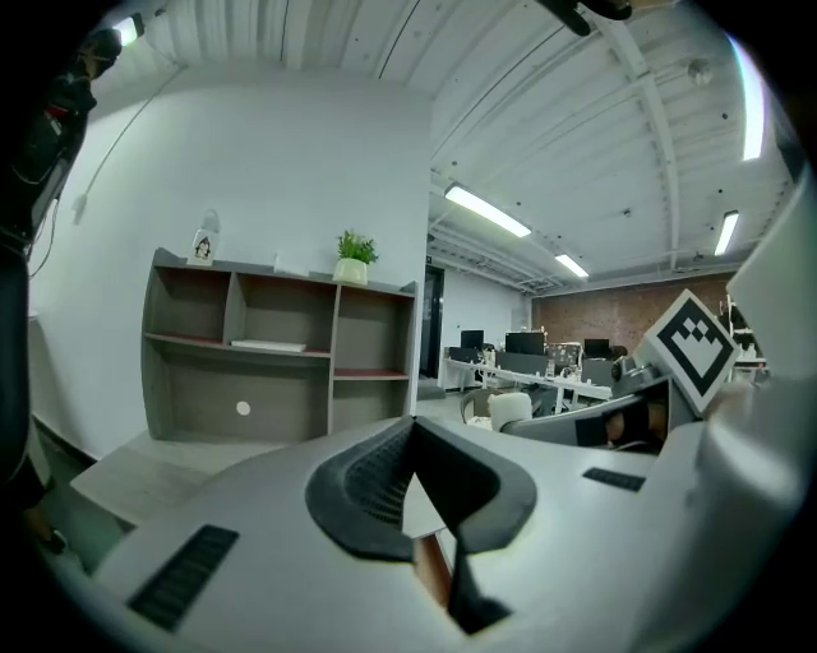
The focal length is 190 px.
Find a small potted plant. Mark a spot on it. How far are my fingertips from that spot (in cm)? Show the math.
Where the fingertips would meet: pixel (422, 413), depth: about 11.0 cm
Small potted plant: pixel (355, 250), depth: about 54.3 cm
Ahead = object depth - fingertip depth = 54.3 - 11.0 = 43.3 cm
Right of the fingertips: about -16.8 cm
Down from the fingertips: about -27.6 cm
Distance = sqrt(ahead^2 + right^2 + down^2) = sqrt(43.3^2 + (-16.8)^2 + (-27.6)^2) = 54.0 cm
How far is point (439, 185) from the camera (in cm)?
184.0
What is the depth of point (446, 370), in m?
3.660
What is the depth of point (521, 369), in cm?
213.1
